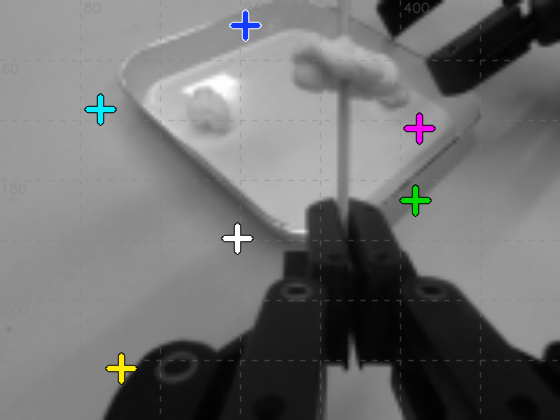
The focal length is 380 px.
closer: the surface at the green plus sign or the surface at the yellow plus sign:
The surface at the yellow plus sign.
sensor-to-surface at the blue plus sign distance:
0.233m.
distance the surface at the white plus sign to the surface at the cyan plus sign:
0.106m.
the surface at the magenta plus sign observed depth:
0.205m.
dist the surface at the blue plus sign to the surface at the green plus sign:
0.150m.
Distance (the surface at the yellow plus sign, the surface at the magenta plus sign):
0.179m.
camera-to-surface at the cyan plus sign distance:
0.197m.
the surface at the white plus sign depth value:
0.155m.
